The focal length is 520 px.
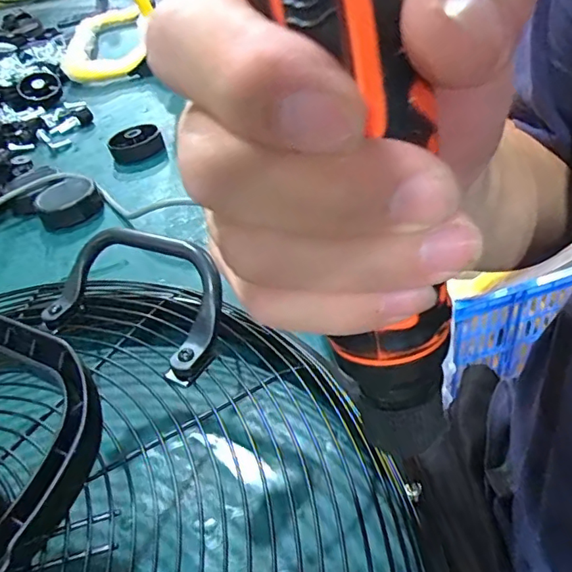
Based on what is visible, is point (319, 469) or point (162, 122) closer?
point (319, 469)

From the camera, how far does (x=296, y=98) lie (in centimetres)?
9.5

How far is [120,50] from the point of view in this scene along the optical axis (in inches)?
42.02

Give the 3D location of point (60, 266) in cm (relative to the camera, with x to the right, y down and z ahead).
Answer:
(-21.0, -1.8, 48.0)

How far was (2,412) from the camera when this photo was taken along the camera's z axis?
0.26m

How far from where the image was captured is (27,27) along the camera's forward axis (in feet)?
3.76

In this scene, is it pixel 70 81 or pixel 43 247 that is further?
pixel 70 81

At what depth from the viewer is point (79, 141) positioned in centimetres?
70.1

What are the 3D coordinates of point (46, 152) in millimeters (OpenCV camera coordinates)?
(-315, -175, 678)

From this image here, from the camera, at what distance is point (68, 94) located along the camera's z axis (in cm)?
87.7

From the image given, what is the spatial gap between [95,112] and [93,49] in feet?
1.14

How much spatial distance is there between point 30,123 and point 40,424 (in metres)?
0.63

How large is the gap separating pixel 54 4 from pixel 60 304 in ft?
4.88

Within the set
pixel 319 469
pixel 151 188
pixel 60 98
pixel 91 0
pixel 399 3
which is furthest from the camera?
pixel 91 0

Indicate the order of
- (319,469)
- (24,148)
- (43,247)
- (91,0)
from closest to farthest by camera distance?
1. (319,469)
2. (43,247)
3. (24,148)
4. (91,0)

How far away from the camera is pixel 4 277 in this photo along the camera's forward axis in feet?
1.58

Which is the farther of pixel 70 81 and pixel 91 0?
pixel 91 0

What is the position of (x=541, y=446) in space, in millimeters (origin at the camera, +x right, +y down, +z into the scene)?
(142, 89, 286)

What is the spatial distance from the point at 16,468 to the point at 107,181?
1.398ft

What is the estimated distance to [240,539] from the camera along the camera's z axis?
0.27m

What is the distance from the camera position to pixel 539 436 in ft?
0.94

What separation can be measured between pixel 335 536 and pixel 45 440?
15.0 centimetres

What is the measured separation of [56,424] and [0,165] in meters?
0.49
